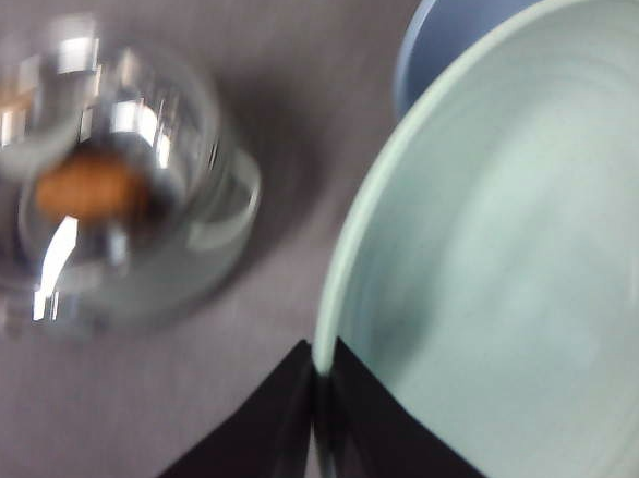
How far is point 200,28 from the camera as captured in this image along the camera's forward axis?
594mm

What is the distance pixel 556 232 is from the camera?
0.171 metres

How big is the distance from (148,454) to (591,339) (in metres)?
0.364

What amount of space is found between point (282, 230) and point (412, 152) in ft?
1.174

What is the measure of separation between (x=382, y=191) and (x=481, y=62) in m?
0.049

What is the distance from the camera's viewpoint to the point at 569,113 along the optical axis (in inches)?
6.22

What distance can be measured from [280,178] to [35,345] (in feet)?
0.921

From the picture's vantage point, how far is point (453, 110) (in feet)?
0.427

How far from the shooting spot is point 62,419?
434 mm

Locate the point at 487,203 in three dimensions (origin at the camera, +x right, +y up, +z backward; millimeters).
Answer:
(54, 12, -158)

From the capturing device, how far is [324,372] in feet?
0.355

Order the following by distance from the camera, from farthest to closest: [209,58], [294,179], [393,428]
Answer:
[209,58] > [294,179] > [393,428]

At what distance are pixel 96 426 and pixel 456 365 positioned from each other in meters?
0.376

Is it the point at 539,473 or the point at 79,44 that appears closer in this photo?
the point at 539,473

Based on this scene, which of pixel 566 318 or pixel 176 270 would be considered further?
pixel 176 270

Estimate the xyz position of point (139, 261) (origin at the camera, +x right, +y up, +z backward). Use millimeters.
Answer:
(-122, -16, -335)

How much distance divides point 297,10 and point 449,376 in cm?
53.6

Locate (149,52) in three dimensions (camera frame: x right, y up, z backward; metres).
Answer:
(-0.138, 0.152, -0.403)

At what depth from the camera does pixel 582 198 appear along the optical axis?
17.1 centimetres

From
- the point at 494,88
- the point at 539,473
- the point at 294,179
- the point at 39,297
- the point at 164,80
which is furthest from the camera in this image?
the point at 294,179

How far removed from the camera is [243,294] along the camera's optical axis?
0.457 m

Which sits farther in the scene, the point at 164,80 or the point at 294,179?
the point at 294,179

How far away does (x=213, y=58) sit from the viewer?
1.879 ft
